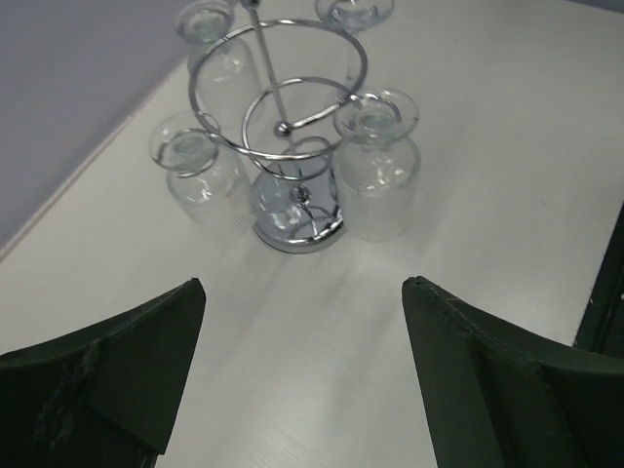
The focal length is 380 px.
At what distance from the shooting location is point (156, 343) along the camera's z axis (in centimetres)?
10.9

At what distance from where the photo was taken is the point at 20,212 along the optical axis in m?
0.559

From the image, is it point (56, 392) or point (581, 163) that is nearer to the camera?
point (56, 392)

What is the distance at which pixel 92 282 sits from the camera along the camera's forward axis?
0.517 meters

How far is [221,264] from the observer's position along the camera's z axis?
19.93 inches

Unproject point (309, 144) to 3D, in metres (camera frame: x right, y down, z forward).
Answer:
(-0.007, -0.140, 0.569)

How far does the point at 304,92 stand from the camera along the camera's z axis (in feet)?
2.013

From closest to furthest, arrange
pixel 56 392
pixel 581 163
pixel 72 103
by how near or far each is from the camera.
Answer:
pixel 56 392 < pixel 581 163 < pixel 72 103

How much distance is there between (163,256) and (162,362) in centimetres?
43.7

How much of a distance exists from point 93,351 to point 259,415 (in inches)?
15.29

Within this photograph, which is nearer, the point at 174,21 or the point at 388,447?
the point at 388,447

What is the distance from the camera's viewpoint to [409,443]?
0.399m

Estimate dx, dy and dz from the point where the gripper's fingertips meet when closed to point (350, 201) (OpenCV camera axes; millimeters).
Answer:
(36, -49, 161)

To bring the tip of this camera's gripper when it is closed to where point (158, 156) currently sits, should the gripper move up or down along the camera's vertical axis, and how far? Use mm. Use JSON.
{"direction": "up", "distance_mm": 82}

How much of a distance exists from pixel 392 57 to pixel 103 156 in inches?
19.49

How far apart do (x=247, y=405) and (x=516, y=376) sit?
1.360 feet

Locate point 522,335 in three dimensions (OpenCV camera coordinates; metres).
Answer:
(0.048, 0.022, 0.087)

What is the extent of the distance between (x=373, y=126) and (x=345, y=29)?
14.4 centimetres

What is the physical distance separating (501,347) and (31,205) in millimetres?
678

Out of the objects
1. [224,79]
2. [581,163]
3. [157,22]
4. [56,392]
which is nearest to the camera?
[56,392]

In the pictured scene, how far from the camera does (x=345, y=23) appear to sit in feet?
1.083

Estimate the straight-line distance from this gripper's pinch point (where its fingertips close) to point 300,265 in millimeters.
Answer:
345

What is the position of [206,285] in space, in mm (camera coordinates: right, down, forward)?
(-141, 61, 497)

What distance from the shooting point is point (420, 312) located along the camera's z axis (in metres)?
0.127

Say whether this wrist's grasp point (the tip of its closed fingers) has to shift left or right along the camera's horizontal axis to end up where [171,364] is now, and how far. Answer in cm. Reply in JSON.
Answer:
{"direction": "left", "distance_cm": 3.9}

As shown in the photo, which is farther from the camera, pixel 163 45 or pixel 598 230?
pixel 163 45

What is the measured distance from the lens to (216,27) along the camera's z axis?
343 millimetres
